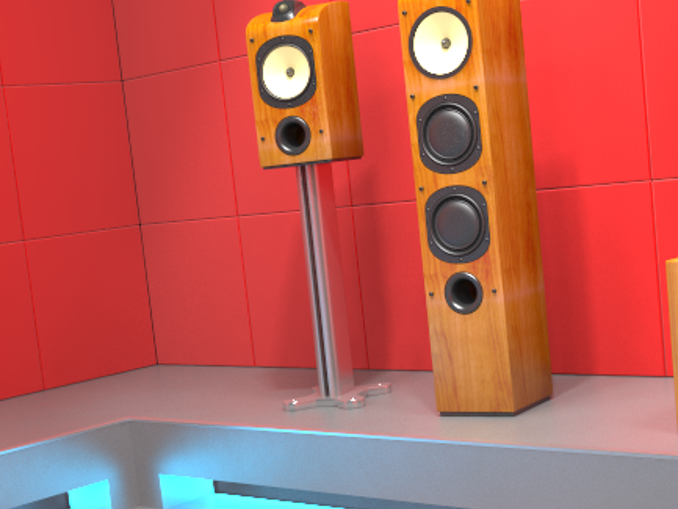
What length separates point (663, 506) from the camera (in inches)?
107

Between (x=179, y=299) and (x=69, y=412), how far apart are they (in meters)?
0.87

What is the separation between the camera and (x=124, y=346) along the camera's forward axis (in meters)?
4.81

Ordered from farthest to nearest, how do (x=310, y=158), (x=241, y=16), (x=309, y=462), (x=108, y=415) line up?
(x=241, y=16) > (x=108, y=415) > (x=310, y=158) > (x=309, y=462)

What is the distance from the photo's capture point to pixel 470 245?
10.7ft

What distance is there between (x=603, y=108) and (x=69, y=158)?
6.24 ft

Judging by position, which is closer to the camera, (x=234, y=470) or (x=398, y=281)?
(x=234, y=470)

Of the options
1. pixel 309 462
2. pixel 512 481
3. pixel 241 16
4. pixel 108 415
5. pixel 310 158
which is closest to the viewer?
pixel 512 481

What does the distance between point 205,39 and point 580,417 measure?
2004 mm

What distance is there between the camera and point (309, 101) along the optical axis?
11.7 ft

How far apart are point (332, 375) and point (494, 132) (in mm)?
826

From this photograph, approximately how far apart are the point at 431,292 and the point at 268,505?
31.2 inches

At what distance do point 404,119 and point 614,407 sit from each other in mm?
1185

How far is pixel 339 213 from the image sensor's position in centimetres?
426

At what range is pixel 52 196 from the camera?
4.62m

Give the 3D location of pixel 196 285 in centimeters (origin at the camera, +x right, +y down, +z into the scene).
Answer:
(-49, 11, 473)

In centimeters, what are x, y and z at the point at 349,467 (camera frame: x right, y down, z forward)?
(3, 50, 326)

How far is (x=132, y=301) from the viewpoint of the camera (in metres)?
4.85

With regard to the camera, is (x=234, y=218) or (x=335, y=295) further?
(x=234, y=218)

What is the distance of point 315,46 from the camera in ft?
11.6

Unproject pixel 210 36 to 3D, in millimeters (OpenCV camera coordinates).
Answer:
(-417, -698, 4541)

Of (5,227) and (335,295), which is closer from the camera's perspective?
(335,295)

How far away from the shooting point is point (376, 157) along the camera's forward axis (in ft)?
13.6
